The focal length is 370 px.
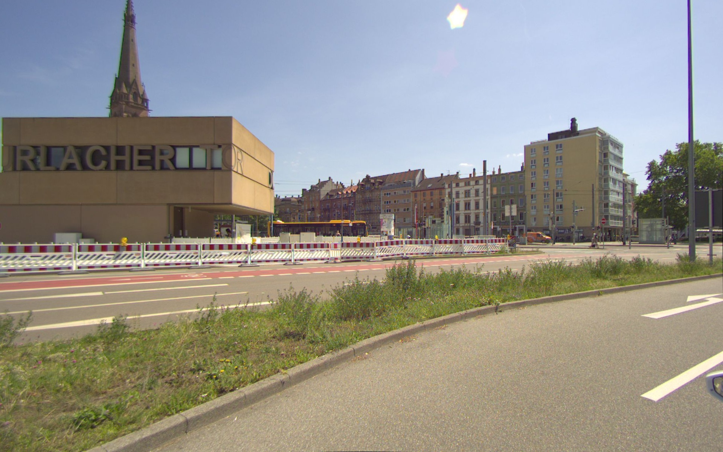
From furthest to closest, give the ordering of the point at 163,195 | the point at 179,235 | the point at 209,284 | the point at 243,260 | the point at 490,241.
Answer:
the point at 490,241, the point at 179,235, the point at 163,195, the point at 243,260, the point at 209,284

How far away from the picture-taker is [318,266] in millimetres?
15530

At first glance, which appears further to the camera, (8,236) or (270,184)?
(270,184)

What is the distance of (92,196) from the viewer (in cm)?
2046

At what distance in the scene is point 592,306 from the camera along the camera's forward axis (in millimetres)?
7345

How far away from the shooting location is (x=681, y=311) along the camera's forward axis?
22.6 feet

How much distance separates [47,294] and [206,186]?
12.6m

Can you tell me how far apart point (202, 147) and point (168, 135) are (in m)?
1.82

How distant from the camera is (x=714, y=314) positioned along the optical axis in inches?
263

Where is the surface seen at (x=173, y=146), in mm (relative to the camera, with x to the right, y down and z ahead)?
(-10636, -4411, 20719)

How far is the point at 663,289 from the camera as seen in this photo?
30.8ft

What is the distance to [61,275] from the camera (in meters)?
11.8

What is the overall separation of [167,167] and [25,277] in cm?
1037

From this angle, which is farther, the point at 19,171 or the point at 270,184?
the point at 270,184

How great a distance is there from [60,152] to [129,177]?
4.10m

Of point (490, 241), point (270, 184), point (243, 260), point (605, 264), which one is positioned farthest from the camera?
point (270, 184)

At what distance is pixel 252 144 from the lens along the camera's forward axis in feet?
80.8

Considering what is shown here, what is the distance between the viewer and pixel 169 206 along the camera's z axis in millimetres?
20780

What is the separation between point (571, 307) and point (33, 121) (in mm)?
27040

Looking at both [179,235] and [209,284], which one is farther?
[179,235]

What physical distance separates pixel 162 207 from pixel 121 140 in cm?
421

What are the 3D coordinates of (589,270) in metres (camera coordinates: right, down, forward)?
(7.39, 1.30, 12.14)

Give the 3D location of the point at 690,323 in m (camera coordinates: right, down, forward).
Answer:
(5.30, 1.48, 6.02)
